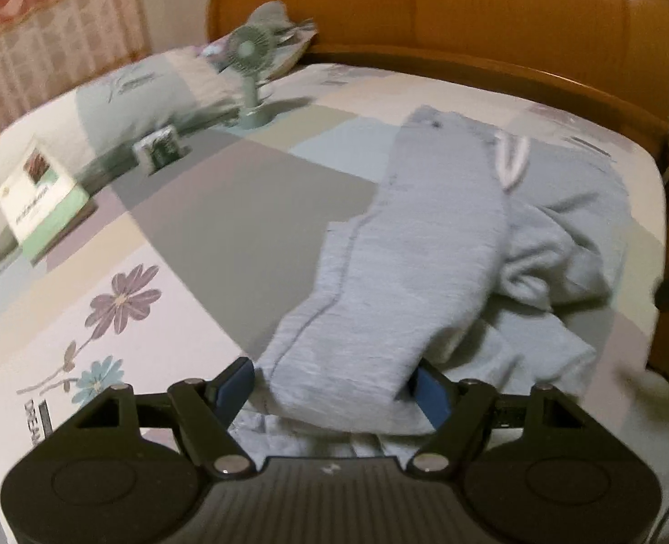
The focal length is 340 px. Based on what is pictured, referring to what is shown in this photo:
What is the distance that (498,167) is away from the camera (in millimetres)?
335

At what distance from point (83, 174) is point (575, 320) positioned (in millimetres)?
790

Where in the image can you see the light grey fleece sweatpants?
(407, 269)

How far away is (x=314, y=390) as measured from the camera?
0.121 metres

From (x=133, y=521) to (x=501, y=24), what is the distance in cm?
84.9

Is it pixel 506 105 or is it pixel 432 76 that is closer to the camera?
pixel 506 105

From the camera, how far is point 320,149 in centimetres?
48.3

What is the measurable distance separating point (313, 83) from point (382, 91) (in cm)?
21.0

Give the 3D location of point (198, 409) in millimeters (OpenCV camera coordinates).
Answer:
(-36, 36, 79)

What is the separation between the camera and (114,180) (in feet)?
1.861

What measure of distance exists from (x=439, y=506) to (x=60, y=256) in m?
0.597

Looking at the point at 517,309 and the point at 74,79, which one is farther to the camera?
the point at 74,79

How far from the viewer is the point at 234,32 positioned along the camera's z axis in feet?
1.637

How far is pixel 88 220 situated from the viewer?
478mm

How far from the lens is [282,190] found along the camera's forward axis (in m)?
0.415

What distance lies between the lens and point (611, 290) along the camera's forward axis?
231mm

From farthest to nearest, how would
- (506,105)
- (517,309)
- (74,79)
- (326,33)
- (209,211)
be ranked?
(74,79)
(326,33)
(506,105)
(209,211)
(517,309)

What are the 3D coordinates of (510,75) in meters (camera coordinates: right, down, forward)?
(0.379, -0.427, 0.567)
